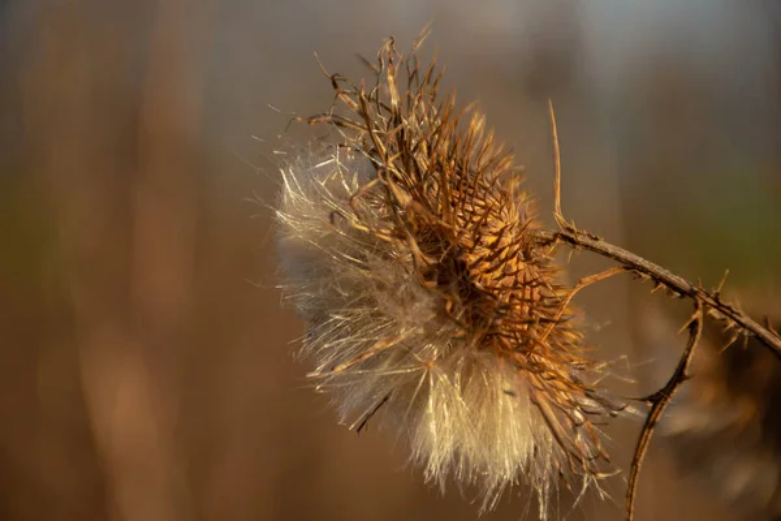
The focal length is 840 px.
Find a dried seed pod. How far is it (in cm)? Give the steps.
Position in the image: (438, 291)
Opposite edges: (332, 76), (543, 513)
Apparent size = √((543 − 332)² + (513 − 76)²) = 485 px
True size ≈ 5.2 cm
Distance from the camera = focal length × true size / apparent size = 840 × 5.2 / 485 = 9.0 cm
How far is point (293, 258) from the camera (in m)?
0.094
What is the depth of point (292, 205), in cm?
9.6
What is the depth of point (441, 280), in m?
0.087
